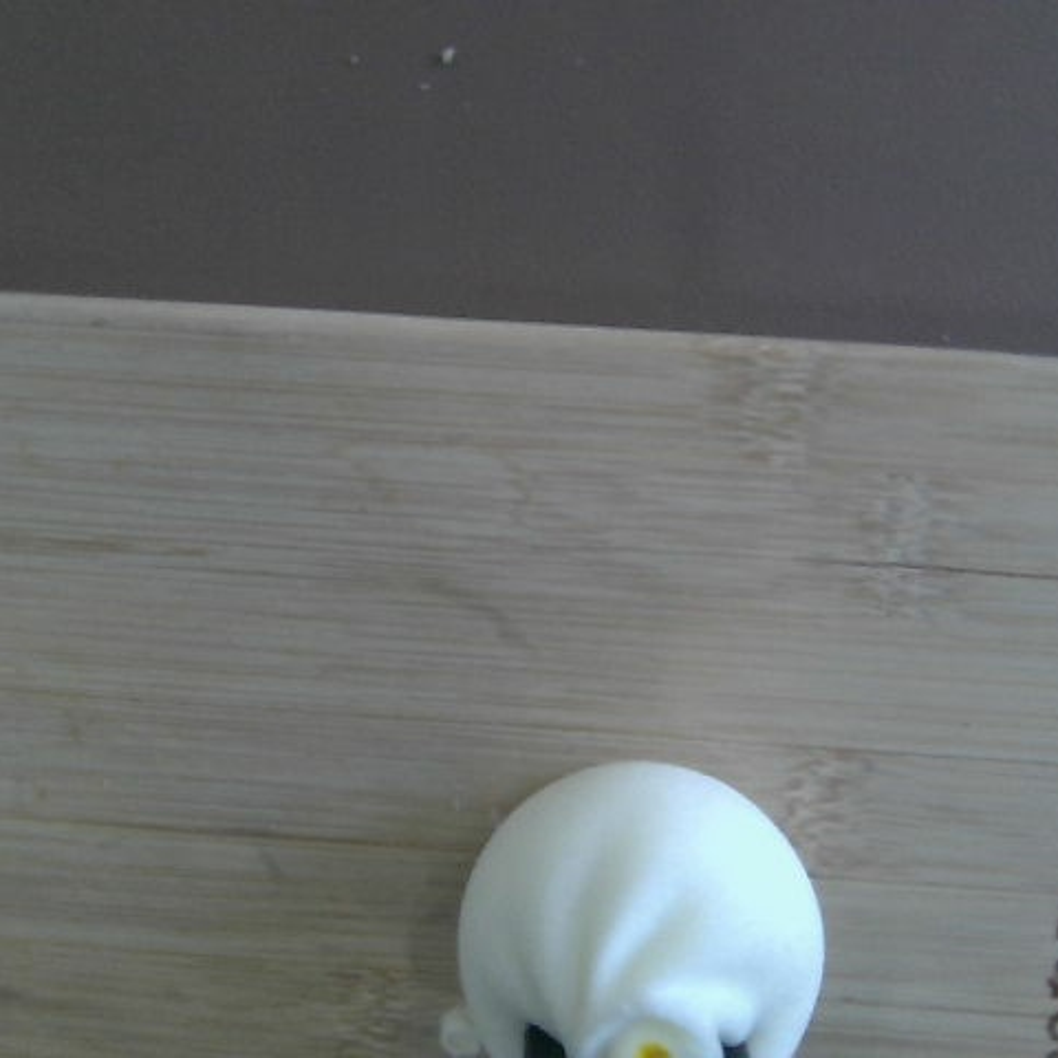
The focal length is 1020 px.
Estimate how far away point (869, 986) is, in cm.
17.2
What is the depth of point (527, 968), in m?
0.14
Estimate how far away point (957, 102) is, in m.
0.17
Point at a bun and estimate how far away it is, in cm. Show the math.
Pixel: (640, 904)
Edges: (461, 909), (821, 909)
Size in the image = 821 - 461 = 360 px
True size: about 5.3 cm
Distance from the camera = focal length * true size / size in the image = 1020 * 5.3 / 360 = 15.0 cm
